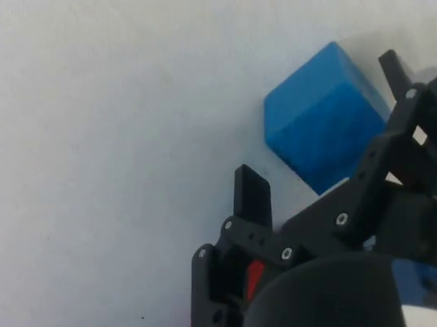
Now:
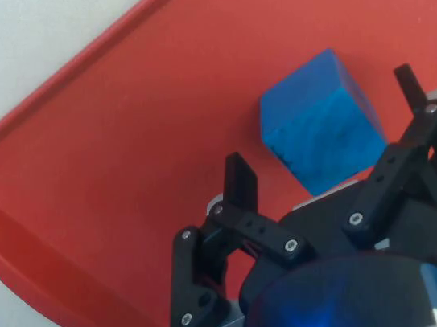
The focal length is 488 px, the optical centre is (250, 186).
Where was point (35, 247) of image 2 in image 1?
out of view
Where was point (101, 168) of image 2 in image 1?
out of view
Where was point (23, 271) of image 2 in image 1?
out of view
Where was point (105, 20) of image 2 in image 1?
out of view
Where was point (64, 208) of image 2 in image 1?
out of view
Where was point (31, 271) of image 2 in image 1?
out of view
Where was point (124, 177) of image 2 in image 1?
out of view
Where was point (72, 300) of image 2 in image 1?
out of view
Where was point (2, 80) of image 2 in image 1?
out of view
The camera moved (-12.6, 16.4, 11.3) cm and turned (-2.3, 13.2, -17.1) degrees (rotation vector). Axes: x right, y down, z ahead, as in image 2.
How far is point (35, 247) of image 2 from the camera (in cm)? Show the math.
In image 1: out of view, so can't triangulate
Depth by eye ~ 35.0 cm
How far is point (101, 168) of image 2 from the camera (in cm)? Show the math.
In image 1: out of view, so can't triangulate
Depth by eye ~ 31.8 cm
